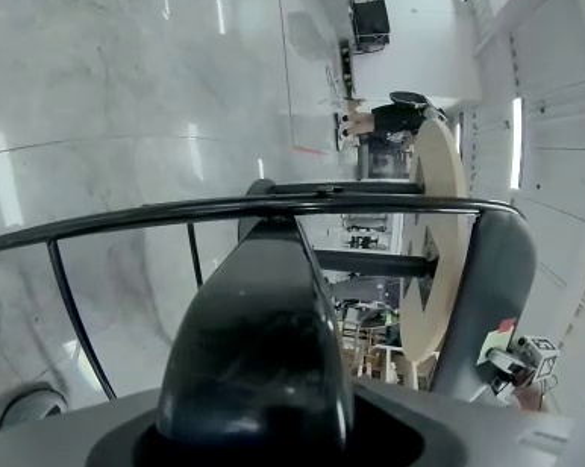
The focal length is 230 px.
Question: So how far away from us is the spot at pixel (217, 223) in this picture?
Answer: approximately 817mm

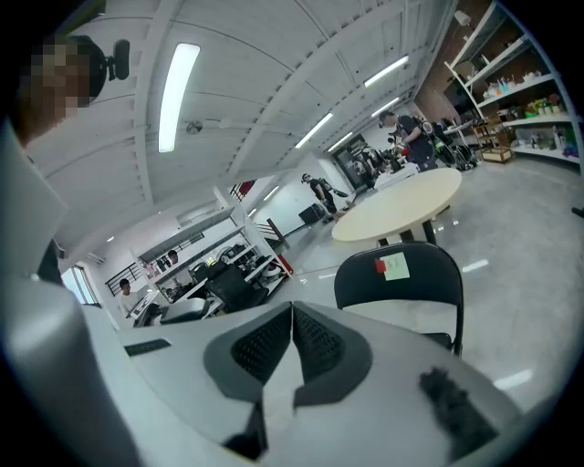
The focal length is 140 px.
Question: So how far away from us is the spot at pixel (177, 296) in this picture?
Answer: approximately 1414mm

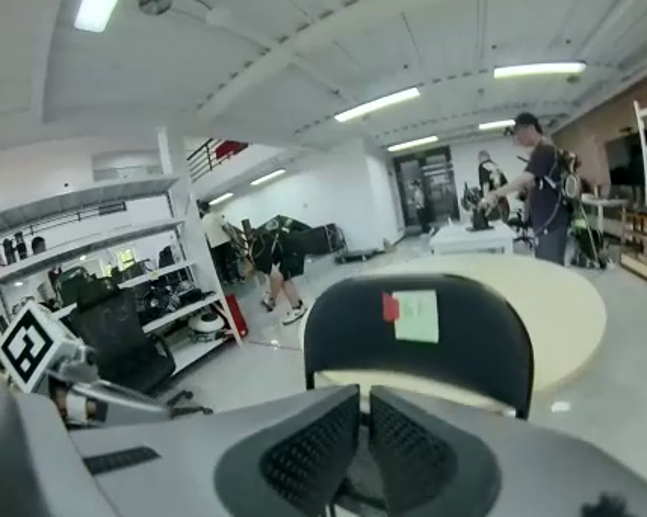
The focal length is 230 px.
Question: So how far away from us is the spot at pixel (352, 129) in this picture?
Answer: approximately 4601mm

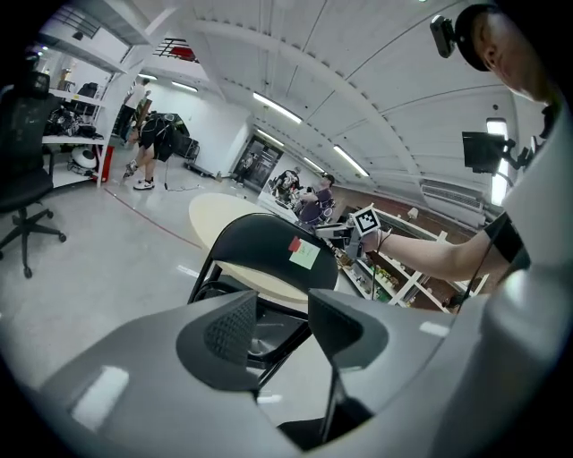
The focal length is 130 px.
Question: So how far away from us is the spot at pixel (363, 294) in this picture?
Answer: approximately 2401mm

